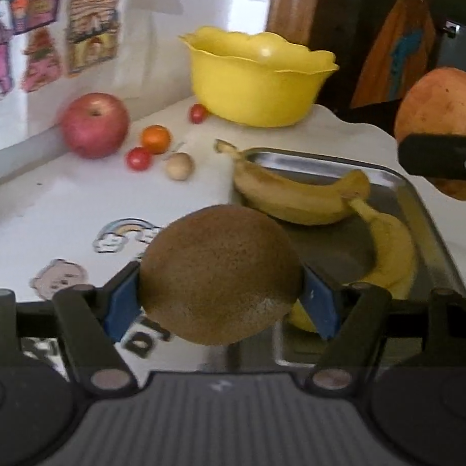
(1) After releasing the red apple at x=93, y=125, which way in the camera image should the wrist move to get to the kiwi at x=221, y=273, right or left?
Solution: right
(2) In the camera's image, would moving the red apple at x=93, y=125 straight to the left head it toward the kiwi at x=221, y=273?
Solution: no
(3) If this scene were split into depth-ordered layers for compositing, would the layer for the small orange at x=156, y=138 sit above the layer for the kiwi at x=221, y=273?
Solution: no
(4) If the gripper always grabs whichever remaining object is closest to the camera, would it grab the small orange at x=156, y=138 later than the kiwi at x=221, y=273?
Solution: yes
